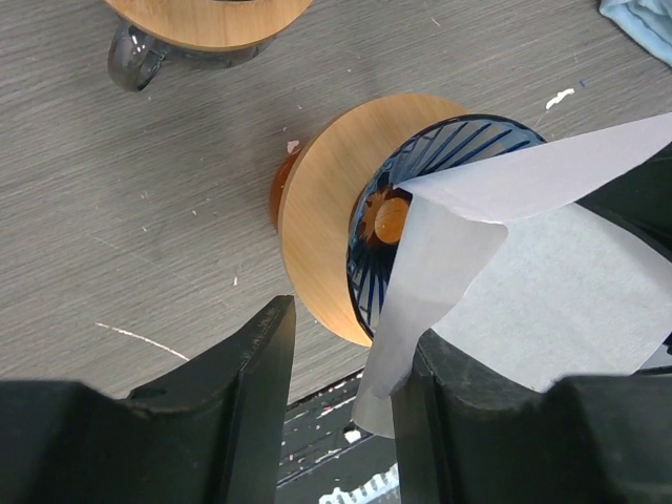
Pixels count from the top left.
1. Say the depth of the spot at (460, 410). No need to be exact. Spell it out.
six centimetres
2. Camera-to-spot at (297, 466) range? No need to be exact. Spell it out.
thirty-eight centimetres
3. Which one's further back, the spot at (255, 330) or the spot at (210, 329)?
the spot at (210, 329)
